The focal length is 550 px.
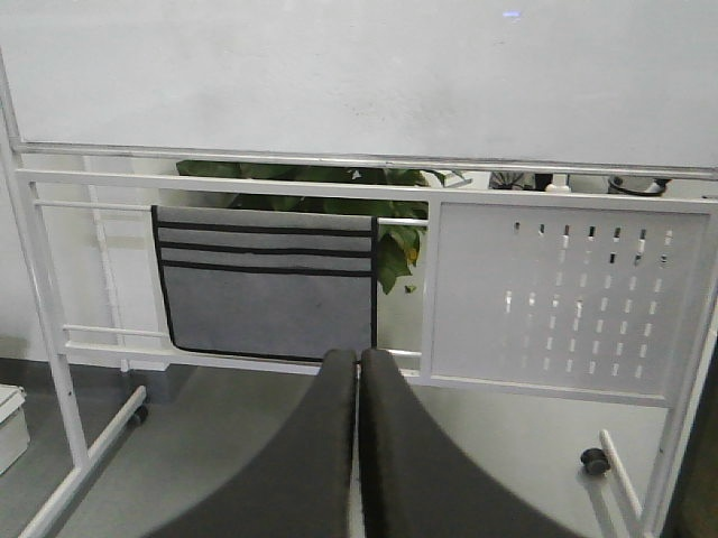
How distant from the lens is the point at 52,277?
3.601 ft

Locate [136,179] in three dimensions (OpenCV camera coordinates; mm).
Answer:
(-378, -128, 963)

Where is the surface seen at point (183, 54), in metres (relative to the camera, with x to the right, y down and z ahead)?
(-0.269, -0.314, 0.875)

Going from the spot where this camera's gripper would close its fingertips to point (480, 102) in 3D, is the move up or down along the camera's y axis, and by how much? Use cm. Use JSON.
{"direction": "up", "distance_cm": 26.1}

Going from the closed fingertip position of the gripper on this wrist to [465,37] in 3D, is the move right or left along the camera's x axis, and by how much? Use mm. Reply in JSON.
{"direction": "right", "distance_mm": 160}

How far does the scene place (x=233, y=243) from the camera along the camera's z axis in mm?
976

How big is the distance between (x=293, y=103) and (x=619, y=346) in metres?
0.694

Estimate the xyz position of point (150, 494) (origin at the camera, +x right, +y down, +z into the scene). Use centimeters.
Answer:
(-47.5, 56.2, 130.4)

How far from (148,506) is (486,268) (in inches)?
37.20

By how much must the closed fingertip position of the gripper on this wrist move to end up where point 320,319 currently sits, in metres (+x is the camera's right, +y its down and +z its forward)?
(-0.064, 0.091, 0.892)

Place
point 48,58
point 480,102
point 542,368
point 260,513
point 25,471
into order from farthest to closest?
point 25,471
point 542,368
point 48,58
point 480,102
point 260,513

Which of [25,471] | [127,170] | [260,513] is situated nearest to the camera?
[260,513]

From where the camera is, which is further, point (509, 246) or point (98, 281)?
point (98, 281)

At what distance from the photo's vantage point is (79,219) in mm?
1394

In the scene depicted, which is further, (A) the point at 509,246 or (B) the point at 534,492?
(B) the point at 534,492

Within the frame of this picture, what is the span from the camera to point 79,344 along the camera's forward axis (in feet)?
3.760

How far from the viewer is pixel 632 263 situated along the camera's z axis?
0.912 meters

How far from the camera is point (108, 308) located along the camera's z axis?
1.482 meters

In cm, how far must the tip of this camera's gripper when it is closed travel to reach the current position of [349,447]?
3.7

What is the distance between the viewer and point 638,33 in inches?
30.74

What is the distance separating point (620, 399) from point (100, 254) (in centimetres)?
122.8

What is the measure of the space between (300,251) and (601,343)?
55.1 cm

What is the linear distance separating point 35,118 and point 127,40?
0.731 ft

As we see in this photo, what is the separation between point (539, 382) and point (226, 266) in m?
0.608

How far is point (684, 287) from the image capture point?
3.002 feet

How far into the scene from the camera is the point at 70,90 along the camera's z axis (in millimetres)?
921

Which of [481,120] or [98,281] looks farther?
[98,281]
